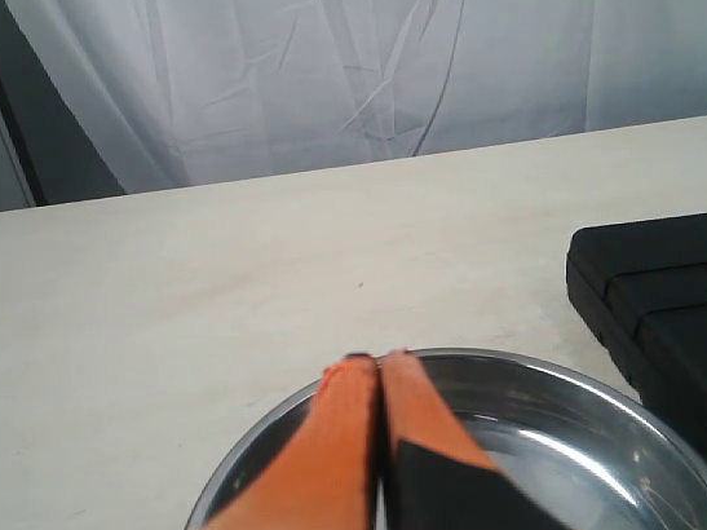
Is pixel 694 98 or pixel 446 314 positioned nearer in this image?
pixel 446 314

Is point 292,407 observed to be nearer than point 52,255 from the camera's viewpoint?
Yes

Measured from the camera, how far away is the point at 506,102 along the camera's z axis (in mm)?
692

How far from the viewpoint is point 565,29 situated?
0.64 meters

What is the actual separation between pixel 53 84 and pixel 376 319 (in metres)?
0.43

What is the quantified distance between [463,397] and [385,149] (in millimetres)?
410

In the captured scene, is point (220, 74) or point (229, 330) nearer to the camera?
point (229, 330)

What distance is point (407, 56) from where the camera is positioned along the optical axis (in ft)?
2.10

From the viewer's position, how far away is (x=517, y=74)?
2.196 feet

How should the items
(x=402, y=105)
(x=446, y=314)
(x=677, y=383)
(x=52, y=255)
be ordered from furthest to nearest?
(x=402, y=105) → (x=52, y=255) → (x=446, y=314) → (x=677, y=383)

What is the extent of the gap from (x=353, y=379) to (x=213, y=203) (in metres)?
0.52

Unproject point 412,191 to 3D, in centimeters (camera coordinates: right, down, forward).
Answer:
(5.5, -6.8, 58.4)

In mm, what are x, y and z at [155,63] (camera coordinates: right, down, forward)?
(-192, -195, 618)

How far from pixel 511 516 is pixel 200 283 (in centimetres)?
44.6

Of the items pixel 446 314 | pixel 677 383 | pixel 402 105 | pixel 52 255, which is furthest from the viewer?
pixel 402 105

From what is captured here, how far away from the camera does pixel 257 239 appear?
539mm

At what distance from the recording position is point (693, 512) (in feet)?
0.95

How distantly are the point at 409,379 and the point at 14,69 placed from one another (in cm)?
72.2

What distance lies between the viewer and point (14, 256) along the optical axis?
1.799ft

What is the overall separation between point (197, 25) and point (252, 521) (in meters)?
0.60

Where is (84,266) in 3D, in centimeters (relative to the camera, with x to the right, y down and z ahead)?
(-21.8, 0.1, 52.7)

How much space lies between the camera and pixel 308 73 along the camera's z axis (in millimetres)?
641

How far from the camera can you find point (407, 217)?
21.56 inches
